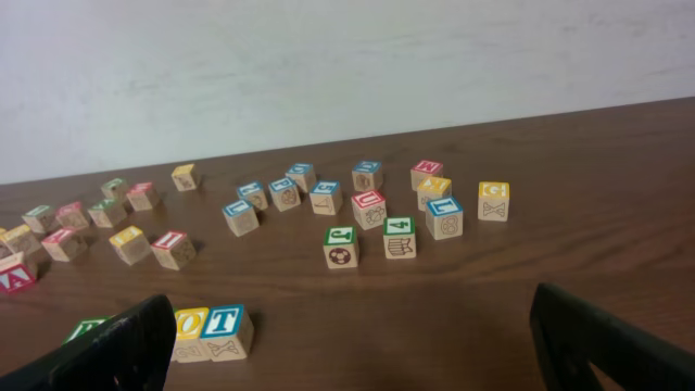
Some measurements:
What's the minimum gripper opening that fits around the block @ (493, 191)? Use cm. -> 2.9
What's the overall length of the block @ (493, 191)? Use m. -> 0.040
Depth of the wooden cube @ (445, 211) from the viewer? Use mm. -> 353
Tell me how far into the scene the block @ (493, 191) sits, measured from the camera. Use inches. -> 14.5
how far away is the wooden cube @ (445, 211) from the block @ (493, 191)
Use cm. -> 6.0
